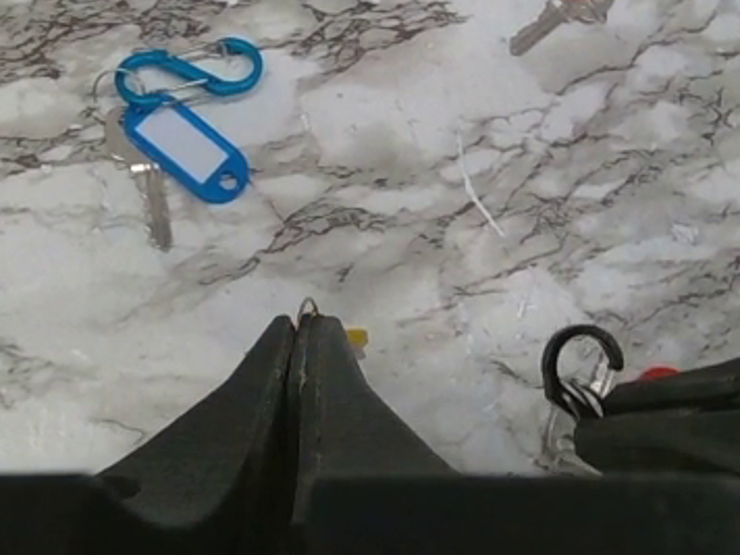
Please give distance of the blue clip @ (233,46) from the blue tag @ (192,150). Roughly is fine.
roughly 4 centimeters
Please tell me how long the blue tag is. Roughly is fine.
5 centimeters or so.
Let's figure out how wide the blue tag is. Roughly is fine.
Somewhere near 2 centimeters.
